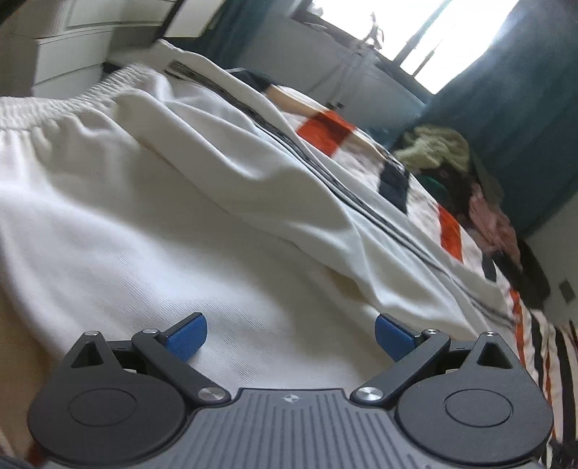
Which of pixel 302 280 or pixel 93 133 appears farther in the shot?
pixel 302 280

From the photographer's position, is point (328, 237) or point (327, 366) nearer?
point (327, 366)

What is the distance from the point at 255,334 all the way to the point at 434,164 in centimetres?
135.7

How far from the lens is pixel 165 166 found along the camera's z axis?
0.703ft

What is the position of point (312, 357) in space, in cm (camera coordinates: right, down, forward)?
(1.7, 8.9, 21.2)

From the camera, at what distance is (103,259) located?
5.61 inches

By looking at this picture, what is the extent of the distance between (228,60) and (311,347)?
1.862 meters

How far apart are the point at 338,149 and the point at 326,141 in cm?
3.3

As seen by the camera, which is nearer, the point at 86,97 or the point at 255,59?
the point at 86,97

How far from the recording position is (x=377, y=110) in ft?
4.814

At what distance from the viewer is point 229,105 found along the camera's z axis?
30.5 centimetres

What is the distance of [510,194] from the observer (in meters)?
1.461

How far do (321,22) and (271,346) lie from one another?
1.858 meters

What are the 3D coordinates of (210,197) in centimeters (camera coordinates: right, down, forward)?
(-7.5, -5.0, 23.7)

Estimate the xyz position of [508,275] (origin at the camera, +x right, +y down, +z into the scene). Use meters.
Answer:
(1.142, 0.132, 1.078)

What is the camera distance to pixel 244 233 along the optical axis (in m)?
0.248

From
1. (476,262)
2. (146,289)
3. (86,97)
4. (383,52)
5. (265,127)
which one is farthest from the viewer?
(383,52)

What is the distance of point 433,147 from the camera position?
48.43 inches

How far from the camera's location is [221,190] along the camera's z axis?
9.28 inches

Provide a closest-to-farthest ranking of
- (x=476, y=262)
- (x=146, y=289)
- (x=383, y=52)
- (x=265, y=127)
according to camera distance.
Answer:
(x=146, y=289)
(x=265, y=127)
(x=476, y=262)
(x=383, y=52)

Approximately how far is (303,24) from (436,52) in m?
0.896

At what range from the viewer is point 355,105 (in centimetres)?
148.6

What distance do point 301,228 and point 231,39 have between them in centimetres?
174.5
